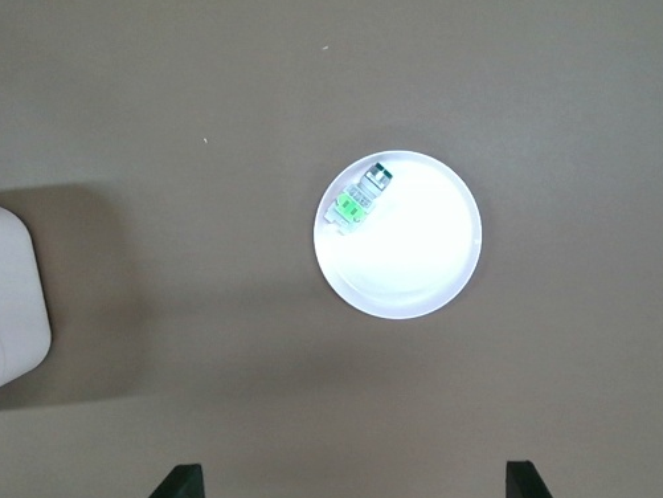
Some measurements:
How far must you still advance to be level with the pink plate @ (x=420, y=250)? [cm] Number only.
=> 42.3
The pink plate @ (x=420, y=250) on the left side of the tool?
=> no
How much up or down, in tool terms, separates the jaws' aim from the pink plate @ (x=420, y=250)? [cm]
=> up by 5.0
